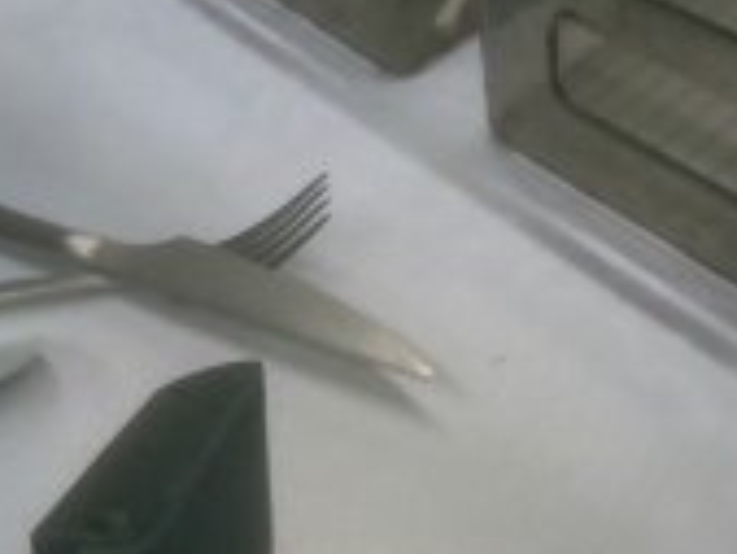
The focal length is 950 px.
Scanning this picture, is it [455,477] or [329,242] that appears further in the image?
[329,242]

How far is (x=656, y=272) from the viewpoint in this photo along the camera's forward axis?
0.27 m

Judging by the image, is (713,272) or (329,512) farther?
(713,272)

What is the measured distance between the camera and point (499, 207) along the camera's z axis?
293 mm

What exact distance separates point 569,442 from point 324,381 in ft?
0.23

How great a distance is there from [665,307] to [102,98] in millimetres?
218

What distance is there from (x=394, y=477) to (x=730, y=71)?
0.410 ft

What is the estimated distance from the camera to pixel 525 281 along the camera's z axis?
0.891 ft

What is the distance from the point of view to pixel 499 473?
0.761 ft

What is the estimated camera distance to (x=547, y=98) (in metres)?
0.28

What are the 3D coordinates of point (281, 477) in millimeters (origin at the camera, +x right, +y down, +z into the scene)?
(-22, 51, 242)

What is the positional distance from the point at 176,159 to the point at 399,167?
0.253ft

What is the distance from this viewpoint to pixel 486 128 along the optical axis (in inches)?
12.51

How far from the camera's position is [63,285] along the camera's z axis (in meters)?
0.29

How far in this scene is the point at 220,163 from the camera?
1.073 ft

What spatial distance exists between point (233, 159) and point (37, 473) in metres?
0.12

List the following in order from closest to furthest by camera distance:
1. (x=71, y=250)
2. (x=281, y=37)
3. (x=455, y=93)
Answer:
(x=71, y=250)
(x=455, y=93)
(x=281, y=37)

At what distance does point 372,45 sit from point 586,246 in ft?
0.37

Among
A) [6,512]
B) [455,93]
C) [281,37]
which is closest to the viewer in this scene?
[6,512]

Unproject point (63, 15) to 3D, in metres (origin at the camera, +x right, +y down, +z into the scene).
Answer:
(-0.120, -0.104, 0.401)

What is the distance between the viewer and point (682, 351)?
246mm

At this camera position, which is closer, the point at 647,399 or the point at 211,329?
the point at 647,399

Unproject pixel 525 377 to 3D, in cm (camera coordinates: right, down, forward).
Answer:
(4.2, 2.7, 24.9)
